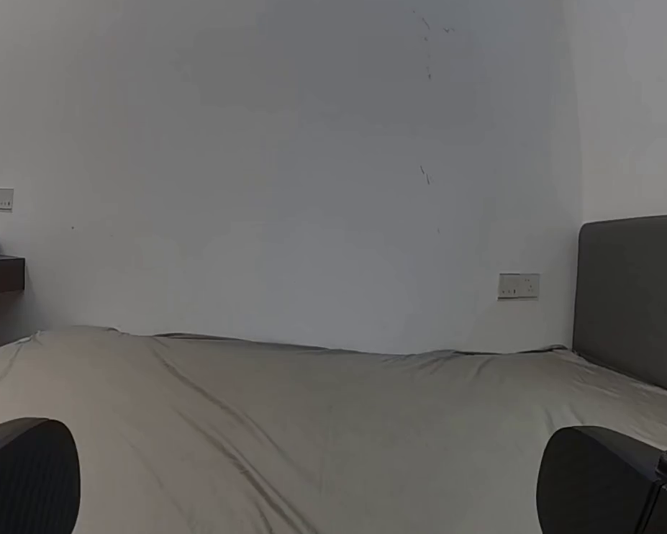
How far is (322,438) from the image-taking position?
78.6 cm

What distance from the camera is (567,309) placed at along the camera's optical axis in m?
1.490

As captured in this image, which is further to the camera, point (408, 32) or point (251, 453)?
point (408, 32)

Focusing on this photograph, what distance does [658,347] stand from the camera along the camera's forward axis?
0.955m

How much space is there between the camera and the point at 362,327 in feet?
4.865

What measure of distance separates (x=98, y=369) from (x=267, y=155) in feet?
3.022

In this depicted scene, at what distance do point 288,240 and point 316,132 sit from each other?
1.331 feet

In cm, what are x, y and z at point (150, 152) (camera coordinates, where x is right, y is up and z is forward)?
(-70.3, 42.8, 142.1)

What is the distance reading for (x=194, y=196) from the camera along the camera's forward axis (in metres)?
1.438

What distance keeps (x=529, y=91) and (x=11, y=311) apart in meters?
2.404

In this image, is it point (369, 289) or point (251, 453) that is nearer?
point (251, 453)

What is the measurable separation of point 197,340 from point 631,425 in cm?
137.8

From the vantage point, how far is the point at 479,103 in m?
1.437

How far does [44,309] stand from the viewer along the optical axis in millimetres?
1447

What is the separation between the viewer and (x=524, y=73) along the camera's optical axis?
4.696ft

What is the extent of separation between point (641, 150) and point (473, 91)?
67.5 cm

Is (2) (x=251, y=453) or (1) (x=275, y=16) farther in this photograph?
(1) (x=275, y=16)

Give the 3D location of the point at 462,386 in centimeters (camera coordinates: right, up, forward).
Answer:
(36.7, -34.4, 111.2)

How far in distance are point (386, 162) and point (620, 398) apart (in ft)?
3.579

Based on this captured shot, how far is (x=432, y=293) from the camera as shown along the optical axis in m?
1.479

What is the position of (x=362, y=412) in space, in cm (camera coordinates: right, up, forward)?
(6.9, -34.3, 93.4)
